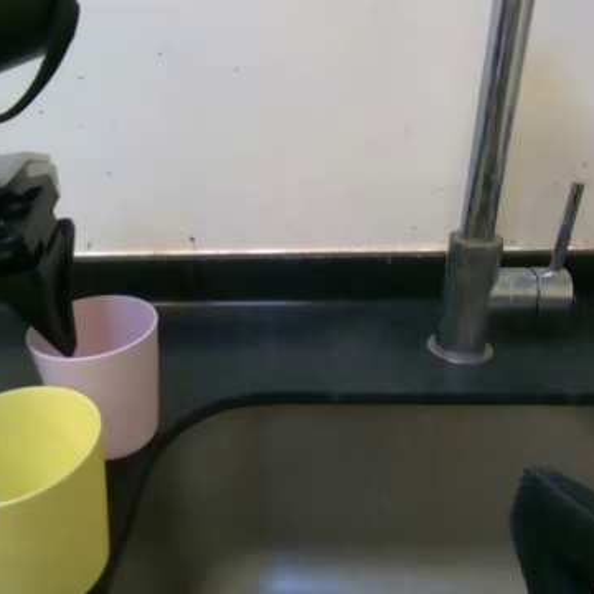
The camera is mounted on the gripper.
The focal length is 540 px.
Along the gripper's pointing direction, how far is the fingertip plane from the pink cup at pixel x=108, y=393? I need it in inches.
~6.6 in
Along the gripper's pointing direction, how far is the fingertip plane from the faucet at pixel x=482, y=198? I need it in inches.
~11.1 in
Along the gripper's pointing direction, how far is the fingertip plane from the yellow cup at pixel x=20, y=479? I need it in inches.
~4.6 in
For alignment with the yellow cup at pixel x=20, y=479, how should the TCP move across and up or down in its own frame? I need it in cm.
11.8 cm to the left, 12.8 cm down
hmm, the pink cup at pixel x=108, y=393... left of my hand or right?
left
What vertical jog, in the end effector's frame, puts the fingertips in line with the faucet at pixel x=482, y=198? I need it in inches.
1.5 in down
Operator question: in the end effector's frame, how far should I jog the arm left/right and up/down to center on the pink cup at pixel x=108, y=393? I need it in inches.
3.4 in to the left, 4.5 in down
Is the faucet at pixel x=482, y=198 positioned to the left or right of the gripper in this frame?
right
